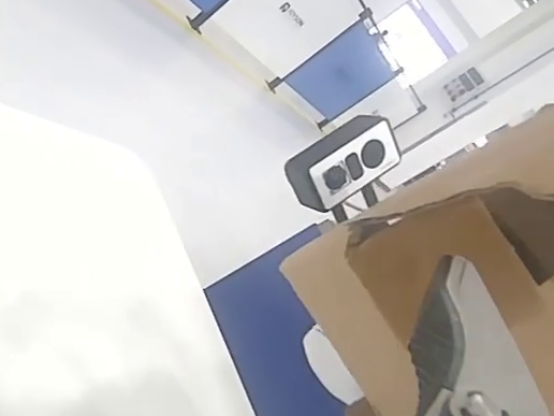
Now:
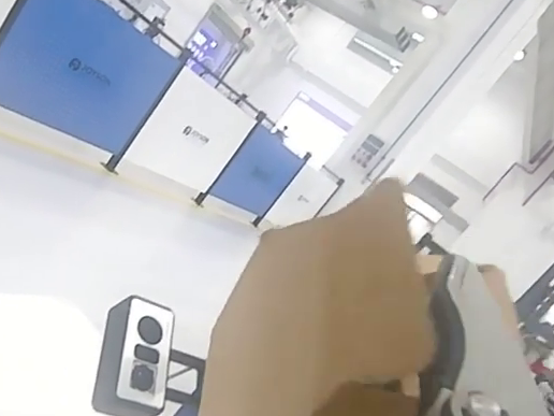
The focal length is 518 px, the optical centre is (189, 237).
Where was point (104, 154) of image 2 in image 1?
[193, 8]
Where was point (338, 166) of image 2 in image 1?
[426, 91]
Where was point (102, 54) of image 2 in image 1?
out of view
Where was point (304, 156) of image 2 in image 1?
[395, 69]
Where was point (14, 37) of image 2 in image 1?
out of view
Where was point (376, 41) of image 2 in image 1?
out of view
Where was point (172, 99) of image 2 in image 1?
out of view
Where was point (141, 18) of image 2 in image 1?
out of view
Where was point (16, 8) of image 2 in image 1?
out of view
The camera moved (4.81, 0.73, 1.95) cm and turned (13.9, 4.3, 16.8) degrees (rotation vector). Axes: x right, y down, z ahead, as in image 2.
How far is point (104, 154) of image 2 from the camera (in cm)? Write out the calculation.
Same point in image 1: (193, 8)
Lens distortion: small
Without the rotation = (193, 8) rotated by (-13.9, -4.3, -16.8) degrees = (111, 157)
Disparity in x = 111 - 104 = 7 px, too small to triangulate
Depth ≈ 418.9 cm
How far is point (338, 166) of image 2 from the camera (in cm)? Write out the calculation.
Same point in image 1: (426, 91)
Lens distortion: small
Without the rotation = (426, 91) rotated by (-13.9, -4.3, -16.8) degrees = (340, 169)
Disparity in y = 169 - 166 = 3 px, too small to triangulate
Depth ≈ 612.2 cm
